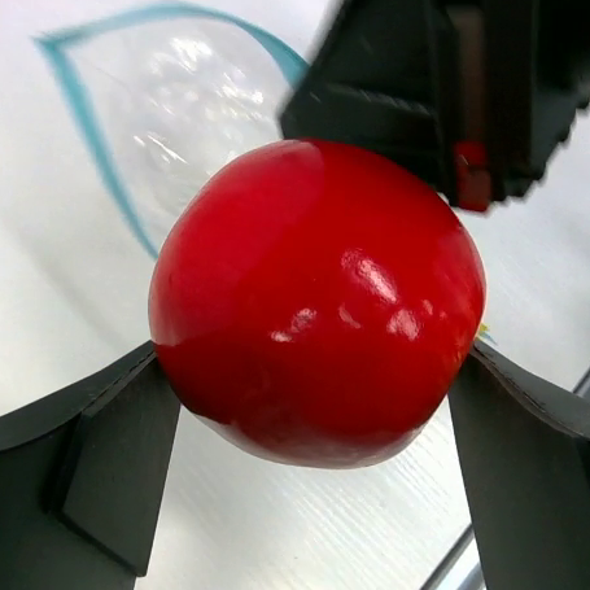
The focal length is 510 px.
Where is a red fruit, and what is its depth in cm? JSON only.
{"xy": [317, 305], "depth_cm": 9.6}
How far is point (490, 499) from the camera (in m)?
0.108
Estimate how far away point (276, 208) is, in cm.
10.1
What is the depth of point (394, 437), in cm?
10.8
